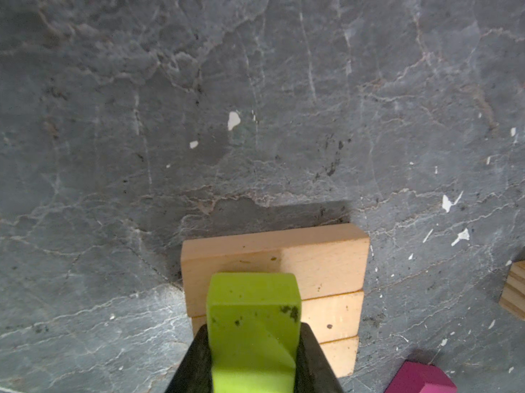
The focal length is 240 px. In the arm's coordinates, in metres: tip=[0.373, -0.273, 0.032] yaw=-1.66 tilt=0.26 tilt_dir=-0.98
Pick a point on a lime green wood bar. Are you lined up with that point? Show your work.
Lime green wood bar: at (254, 301)
Going straight down, the gripper lands at: (253, 342)
Gap right in the picture ≈ -0.002 m
Gap up in the picture ≈ 0.028 m
Picture right, in the arm's axes = (cos(yaw), sin(yaw)) = (cos(-1.66), sin(-1.66)) = (-0.089, -0.996)
Picture up, in the arm's axes = (-sin(yaw), cos(yaw)) = (0.996, -0.089)
Move = gap right · picture right + gap up · picture up = -0.002 · (-0.089, -0.996) + 0.028 · (0.996, -0.089) = (0.028, -0.001) m
Target = tip + move = (0.373, -0.273) + (0.028, -0.001) = (0.401, -0.274) m
Length of the move = √(0.028² + (-0.001)²) = 0.028 m
Lined up (within 0.02 m)? 0.028 ≥ 0.02, so no
